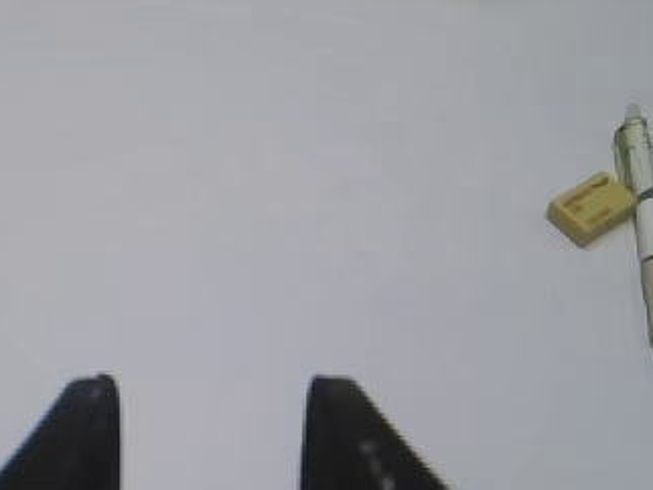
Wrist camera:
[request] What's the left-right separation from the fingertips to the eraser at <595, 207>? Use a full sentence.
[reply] To line the gripper up with the eraser at <595, 207>, it needs to move 17.0 centimetres to the right.
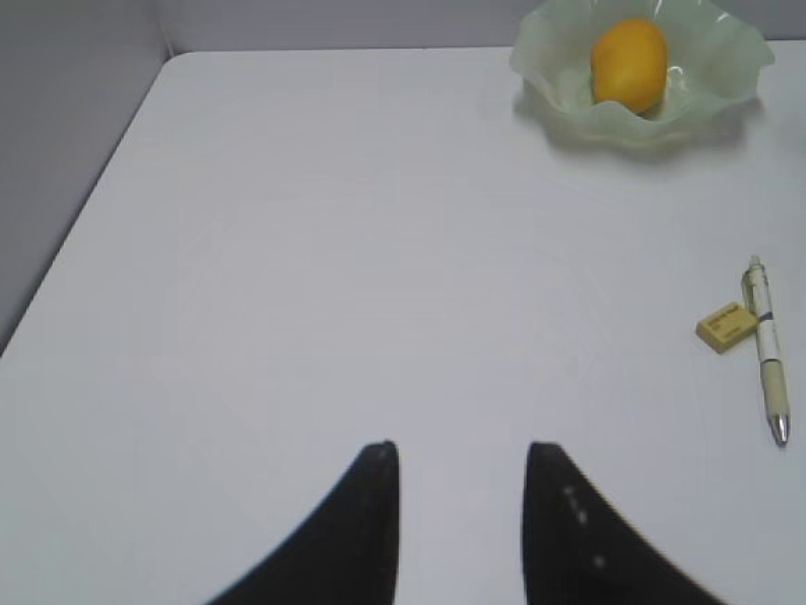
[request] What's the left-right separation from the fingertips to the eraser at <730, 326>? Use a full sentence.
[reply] To line the gripper up with the eraser at <730, 326>, it needs to move 17.4 centimetres to the right.
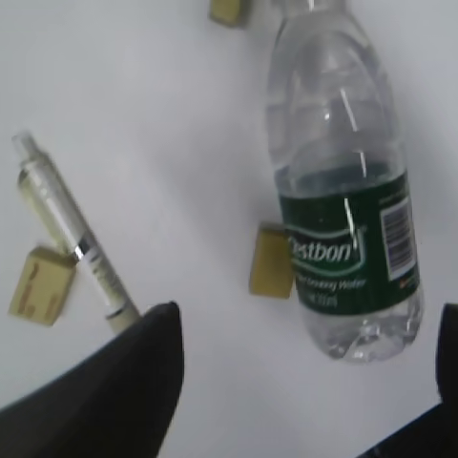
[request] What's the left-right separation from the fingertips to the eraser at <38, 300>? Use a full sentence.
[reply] To line the gripper up with the eraser at <38, 300>, it needs to move 12.8 centimetres to the left.
